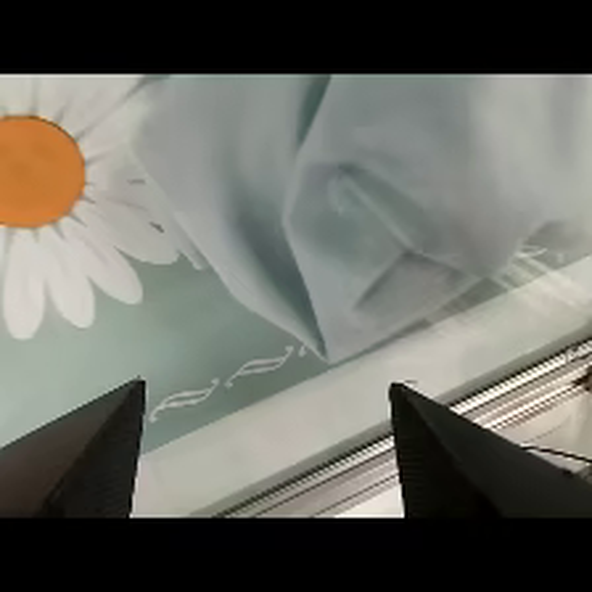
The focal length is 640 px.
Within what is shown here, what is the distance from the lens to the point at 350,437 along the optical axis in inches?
12.62

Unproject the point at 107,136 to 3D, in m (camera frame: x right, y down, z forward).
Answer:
(-0.057, -0.058, 0.214)

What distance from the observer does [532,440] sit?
37.9 centimetres

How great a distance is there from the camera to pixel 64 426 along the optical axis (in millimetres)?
96

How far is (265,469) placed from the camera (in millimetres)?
308

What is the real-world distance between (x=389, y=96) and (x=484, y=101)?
0.148 feet

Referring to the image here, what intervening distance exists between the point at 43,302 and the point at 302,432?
0.14 metres

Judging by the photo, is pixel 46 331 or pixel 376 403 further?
pixel 376 403

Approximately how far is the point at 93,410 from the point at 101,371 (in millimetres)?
153

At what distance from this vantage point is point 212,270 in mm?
249

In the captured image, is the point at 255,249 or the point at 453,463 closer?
the point at 453,463

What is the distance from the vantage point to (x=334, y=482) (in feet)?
1.07

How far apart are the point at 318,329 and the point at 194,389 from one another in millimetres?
60

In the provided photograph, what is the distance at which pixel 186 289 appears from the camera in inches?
9.78

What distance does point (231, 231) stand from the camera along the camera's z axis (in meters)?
0.24

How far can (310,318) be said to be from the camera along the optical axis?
0.28 m

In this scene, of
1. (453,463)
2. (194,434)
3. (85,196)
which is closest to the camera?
(453,463)

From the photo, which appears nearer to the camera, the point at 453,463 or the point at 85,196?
the point at 453,463

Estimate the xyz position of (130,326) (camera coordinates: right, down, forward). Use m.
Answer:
(-0.056, 0.008, 0.246)

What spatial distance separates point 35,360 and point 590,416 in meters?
0.32

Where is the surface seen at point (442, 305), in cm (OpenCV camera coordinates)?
(8.0, 0.0, 30.4)

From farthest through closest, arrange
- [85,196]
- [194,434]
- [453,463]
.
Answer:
[194,434] > [85,196] > [453,463]

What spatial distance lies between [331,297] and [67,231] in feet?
0.37
